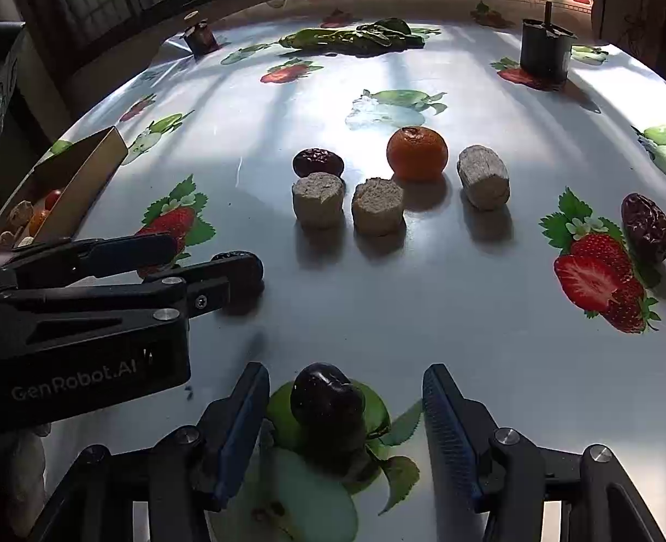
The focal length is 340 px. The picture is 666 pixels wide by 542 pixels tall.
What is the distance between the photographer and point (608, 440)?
86 millimetres

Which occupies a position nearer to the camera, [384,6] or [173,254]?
[173,254]

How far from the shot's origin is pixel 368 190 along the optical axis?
6.53 inches

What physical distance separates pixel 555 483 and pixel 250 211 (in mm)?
196

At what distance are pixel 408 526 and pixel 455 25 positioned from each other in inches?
23.00

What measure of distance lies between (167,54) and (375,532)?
825 mm

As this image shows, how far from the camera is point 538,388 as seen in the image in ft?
0.354

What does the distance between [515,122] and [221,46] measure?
0.604 metres

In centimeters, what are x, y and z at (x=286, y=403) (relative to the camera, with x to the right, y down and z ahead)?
(-1.9, 5.3, 12.6)

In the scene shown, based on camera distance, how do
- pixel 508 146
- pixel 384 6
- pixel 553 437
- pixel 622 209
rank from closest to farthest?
pixel 553 437 → pixel 622 209 → pixel 508 146 → pixel 384 6

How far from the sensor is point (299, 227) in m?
0.181

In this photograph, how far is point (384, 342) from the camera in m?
0.134

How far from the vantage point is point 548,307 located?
4.97 inches

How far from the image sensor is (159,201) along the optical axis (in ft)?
0.751

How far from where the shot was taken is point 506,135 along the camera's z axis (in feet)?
0.667

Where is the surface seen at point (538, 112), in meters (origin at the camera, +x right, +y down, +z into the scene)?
(0.169, -0.133, 0.218)

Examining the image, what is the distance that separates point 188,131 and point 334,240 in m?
0.226

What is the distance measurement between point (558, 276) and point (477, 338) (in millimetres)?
54

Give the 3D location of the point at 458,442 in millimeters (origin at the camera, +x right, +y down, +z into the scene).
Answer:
(33, 46, 76)

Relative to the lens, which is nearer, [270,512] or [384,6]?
[270,512]

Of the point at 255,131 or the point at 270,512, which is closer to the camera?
the point at 270,512

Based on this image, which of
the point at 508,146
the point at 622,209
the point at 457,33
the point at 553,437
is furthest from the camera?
the point at 457,33

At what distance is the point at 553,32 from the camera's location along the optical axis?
226 millimetres
